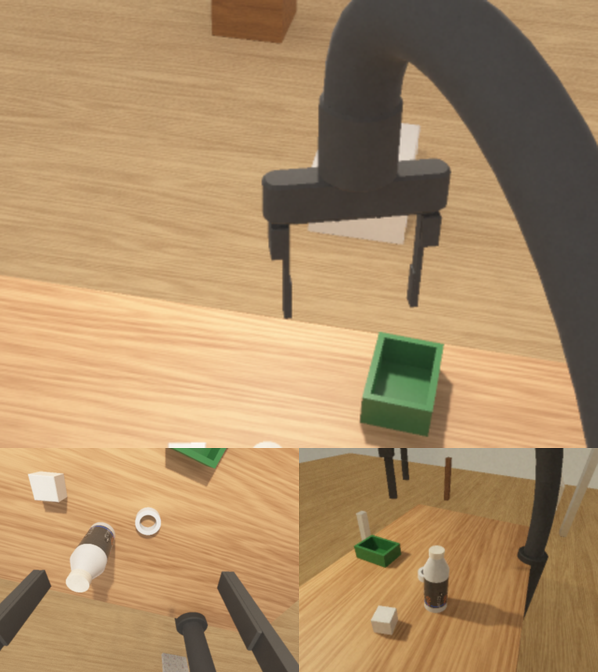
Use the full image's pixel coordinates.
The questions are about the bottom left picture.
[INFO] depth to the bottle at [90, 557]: 0.239 meters
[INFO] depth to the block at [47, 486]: 0.257 meters
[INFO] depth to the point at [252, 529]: 0.346 meters
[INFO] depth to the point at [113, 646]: 1.960 meters
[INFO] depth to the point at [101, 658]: 2.103 meters
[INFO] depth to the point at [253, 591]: 0.442 meters
